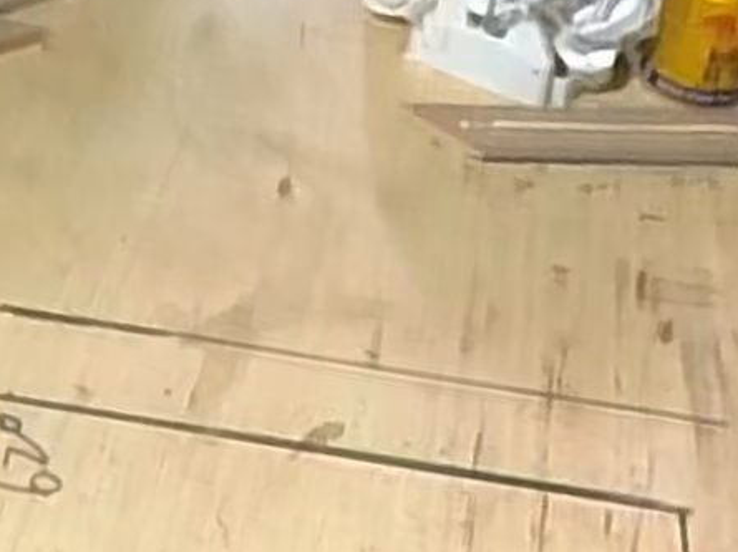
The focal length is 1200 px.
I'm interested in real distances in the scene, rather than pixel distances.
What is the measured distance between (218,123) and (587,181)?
20.7 cm

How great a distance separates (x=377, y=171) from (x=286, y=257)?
0.268 ft

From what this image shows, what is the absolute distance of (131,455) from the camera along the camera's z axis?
0.502 meters

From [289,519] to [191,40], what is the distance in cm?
35.5

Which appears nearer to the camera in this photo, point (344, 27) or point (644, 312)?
point (644, 312)

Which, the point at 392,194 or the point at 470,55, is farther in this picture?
the point at 470,55

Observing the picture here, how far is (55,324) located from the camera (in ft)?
1.810

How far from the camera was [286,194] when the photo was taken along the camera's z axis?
0.641m

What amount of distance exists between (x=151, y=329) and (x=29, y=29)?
25.1 centimetres

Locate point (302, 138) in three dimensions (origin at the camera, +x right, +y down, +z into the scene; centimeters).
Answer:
(-3.7, -7.7, 67.3)

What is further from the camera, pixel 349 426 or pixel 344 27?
pixel 344 27

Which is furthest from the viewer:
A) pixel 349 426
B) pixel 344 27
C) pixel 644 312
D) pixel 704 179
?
pixel 344 27

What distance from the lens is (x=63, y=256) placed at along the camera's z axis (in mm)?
584

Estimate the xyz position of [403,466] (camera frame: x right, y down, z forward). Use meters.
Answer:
(0.015, 0.082, 0.517)

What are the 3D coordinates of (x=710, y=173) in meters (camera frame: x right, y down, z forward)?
(0.187, -0.056, 0.675)

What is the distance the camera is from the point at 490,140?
672 millimetres

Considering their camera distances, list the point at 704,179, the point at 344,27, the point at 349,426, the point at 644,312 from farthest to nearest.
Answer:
the point at 344,27
the point at 704,179
the point at 644,312
the point at 349,426

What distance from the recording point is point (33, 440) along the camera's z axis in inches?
19.79

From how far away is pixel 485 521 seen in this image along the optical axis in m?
0.500

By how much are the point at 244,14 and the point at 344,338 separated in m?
0.281

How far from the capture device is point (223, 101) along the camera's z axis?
27.24 inches

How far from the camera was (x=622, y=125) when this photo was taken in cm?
69.4

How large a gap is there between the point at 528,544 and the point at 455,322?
0.408ft
